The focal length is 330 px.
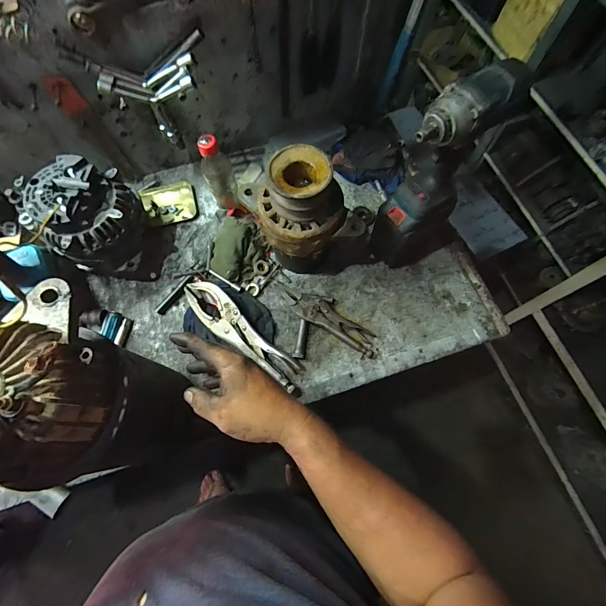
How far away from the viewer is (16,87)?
1.702 ft

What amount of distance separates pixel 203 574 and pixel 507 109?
1599 millimetres

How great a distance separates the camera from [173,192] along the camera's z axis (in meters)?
0.721

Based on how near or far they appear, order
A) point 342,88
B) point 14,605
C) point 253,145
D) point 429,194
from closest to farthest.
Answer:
point 429,194, point 342,88, point 253,145, point 14,605

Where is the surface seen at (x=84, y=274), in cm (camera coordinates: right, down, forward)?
(-43.6, -5.7, 66.4)

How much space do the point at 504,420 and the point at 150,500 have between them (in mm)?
1499

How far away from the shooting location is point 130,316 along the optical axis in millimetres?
634

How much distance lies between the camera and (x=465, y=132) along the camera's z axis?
1.228 ft

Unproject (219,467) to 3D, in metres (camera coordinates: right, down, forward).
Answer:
(-0.351, 0.688, 1.395)

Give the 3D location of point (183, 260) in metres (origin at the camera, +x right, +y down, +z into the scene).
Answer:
(-0.243, -0.087, 0.675)

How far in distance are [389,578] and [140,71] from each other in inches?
30.36

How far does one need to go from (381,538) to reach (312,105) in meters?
0.750

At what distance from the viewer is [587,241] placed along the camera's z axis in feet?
3.508

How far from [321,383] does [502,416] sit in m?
1.236

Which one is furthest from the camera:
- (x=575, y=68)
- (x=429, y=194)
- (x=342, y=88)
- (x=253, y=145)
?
(x=575, y=68)

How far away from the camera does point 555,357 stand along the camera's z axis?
115.9 cm

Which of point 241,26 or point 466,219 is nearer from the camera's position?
point 241,26

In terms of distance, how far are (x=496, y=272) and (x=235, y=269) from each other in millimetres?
1321

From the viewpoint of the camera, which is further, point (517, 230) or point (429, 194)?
point (517, 230)

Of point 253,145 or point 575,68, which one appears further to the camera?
point 575,68

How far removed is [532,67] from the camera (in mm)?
1062

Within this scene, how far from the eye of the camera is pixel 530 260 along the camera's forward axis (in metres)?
1.320

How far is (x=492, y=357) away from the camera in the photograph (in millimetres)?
1445
